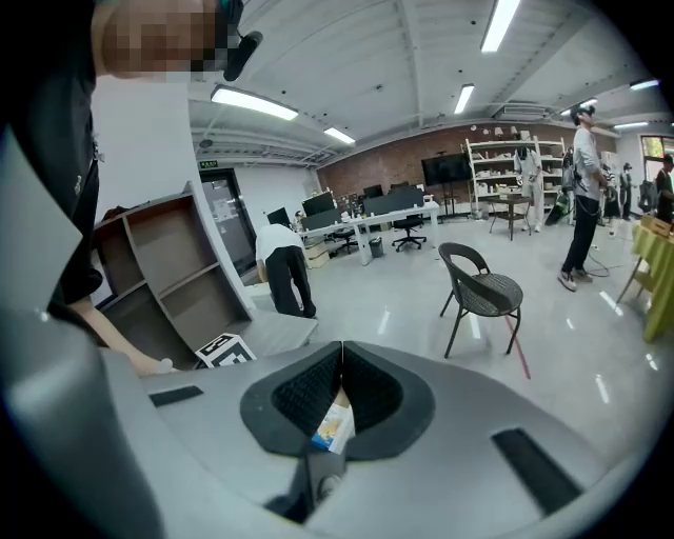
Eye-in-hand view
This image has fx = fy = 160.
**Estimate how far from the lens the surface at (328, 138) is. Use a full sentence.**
In this image, the depth of the surface at (328, 138) is roughly 134.0 inches.

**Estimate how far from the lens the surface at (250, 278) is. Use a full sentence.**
In this image, the depth of the surface at (250, 278) is roughly 135.1 inches.

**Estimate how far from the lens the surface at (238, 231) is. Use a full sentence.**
In this image, the depth of the surface at (238, 231) is roughly 126.4 inches.

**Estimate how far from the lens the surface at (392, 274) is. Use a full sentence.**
In this image, the depth of the surface at (392, 274) is roughly 83.2 inches.

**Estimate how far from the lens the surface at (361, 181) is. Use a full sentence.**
In this image, the depth of the surface at (361, 181) is roughly 180.9 inches.

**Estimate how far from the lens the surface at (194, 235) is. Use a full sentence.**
In this image, the depth of the surface at (194, 235) is roughly 20.4 inches.

